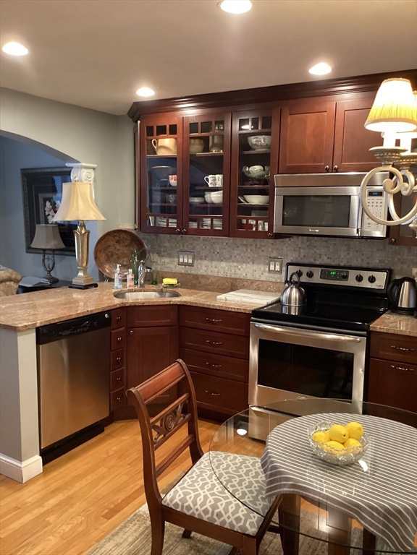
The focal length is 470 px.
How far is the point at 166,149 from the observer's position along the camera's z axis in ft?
12.1

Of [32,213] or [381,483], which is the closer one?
[381,483]

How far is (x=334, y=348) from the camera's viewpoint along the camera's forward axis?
279 centimetres

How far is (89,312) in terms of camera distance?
3.00 m

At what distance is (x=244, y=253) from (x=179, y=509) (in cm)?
237

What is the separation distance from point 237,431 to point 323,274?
171 cm

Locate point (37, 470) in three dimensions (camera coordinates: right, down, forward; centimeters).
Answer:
(-99, 112, 272)

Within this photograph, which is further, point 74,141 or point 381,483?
point 74,141

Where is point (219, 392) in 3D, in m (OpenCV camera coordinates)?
(0.08, 0.81, 3.30)

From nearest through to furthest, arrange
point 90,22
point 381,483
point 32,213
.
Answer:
1. point 381,483
2. point 90,22
3. point 32,213

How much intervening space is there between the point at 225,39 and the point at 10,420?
2355 millimetres

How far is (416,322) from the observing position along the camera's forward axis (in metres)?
2.75

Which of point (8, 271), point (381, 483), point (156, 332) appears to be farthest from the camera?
point (8, 271)

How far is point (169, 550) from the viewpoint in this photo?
6.97 ft

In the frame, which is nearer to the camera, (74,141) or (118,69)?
(118,69)

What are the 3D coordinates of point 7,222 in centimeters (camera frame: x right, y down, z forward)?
(-258, -71, 602)

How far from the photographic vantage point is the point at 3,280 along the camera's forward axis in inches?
174

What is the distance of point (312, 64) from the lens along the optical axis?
8.81ft

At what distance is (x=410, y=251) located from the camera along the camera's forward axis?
3145 millimetres

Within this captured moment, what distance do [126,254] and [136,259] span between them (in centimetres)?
21

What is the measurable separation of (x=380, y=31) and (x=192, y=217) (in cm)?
185

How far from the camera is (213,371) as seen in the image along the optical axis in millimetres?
3314

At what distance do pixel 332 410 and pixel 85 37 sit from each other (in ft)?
7.01
